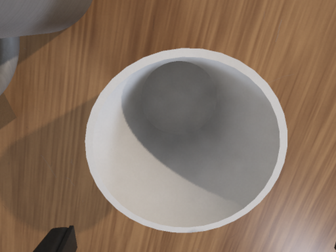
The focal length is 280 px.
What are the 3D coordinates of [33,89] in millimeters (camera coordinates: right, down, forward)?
(-91, -25, 191)

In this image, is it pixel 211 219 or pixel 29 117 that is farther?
pixel 29 117

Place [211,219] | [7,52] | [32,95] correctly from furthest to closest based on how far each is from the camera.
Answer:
[32,95] > [7,52] > [211,219]

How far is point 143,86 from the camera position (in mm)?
187

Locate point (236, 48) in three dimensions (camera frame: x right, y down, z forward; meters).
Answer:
(0.044, -0.050, 0.182)

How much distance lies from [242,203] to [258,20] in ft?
0.37

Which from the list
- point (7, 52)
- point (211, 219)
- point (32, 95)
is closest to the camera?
point (211, 219)

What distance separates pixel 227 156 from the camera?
0.15m

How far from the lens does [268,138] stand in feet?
0.40

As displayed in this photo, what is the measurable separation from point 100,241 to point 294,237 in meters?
0.16

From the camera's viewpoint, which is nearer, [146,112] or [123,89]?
[123,89]

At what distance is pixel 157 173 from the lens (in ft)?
0.51

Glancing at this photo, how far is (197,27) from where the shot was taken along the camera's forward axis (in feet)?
0.58

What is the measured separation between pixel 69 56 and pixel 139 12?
5.3 cm

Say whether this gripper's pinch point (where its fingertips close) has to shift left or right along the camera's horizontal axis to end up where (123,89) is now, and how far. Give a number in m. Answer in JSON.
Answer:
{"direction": "left", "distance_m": 0.031}

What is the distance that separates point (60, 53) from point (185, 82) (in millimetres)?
83

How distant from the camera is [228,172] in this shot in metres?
0.15

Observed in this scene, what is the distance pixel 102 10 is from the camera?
17.4 cm

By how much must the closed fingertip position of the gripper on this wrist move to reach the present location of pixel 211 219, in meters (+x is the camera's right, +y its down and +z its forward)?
(0.008, 0.009, 0.043)

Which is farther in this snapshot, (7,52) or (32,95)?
(32,95)

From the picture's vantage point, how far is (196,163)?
16.6cm

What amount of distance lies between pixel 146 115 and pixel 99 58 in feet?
0.16

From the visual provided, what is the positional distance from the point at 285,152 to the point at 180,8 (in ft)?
0.36

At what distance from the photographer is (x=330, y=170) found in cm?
21.3

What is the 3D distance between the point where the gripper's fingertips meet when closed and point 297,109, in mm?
143

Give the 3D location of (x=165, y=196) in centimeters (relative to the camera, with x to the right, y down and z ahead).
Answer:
(-0.1, 3.5, 14.4)
